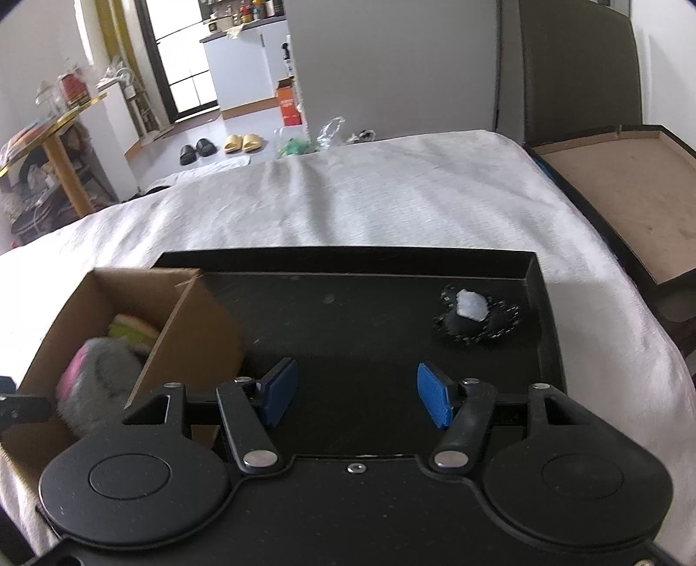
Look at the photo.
Locate any tray floor with one point.
(x=348, y=331)
i need the depth for pixel (x=137, y=99)
around 206.0 cm
